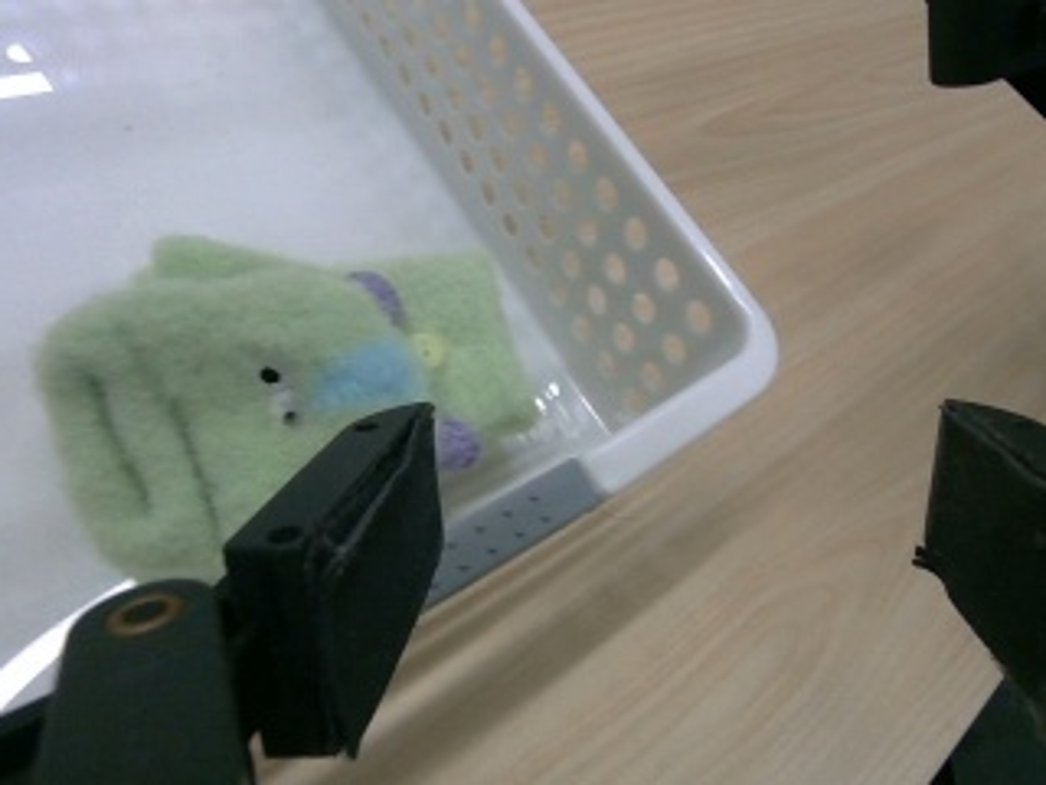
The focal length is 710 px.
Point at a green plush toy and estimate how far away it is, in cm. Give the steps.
Position in the image: (250, 394)
Edge pixels: (62, 466), (490, 271)
Size in the image = √((490 - 62)² + (466 - 271)²) = 470 px
True size ≈ 11.1 cm
Depth = focal length · true size / size in the image = 710 · 11.1 / 470 = 16.8 cm
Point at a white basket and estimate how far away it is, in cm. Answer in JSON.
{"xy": [707, 309], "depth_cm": 18.7}
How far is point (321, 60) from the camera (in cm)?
27.9
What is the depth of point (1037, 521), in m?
0.07
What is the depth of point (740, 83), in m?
0.37
